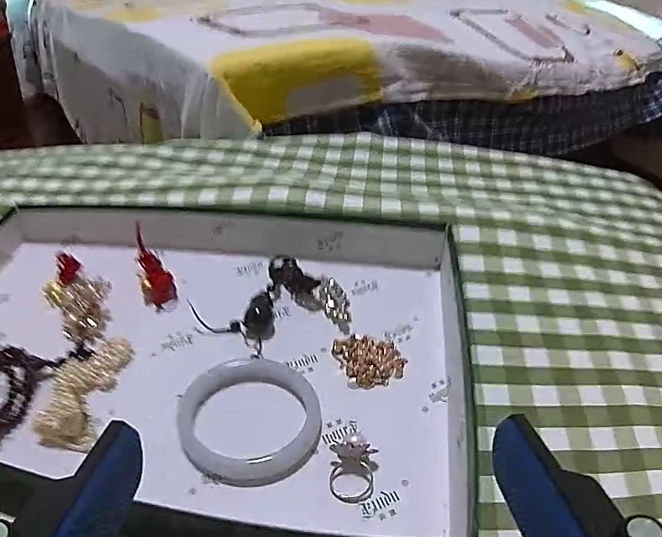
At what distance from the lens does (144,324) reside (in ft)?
0.973

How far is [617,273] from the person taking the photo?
0.346 meters

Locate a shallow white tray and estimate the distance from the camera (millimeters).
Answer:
(459,320), 260 millimeters

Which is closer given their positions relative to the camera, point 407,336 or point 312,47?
point 407,336

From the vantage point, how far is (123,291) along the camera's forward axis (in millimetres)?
320

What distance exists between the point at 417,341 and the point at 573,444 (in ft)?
0.347

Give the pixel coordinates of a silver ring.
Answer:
(353,467)

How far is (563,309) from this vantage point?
314 mm

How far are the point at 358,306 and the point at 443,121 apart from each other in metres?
0.518

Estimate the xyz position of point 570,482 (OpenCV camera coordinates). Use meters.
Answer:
(0.046, 0.040, 0.084)

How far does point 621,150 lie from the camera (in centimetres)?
153.4

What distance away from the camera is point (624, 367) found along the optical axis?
0.273 m

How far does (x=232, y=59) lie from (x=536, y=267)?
0.401 m

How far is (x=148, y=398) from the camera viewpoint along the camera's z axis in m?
0.252

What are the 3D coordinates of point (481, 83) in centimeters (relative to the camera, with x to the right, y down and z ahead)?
(23.9, -29.4, 75.3)

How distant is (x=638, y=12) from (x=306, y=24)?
118.1 centimetres

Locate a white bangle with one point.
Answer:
(248,420)

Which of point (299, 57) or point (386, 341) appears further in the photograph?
point (299, 57)

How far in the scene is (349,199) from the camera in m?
0.399

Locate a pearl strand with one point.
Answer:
(86, 383)

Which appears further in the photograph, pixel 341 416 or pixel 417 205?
pixel 417 205
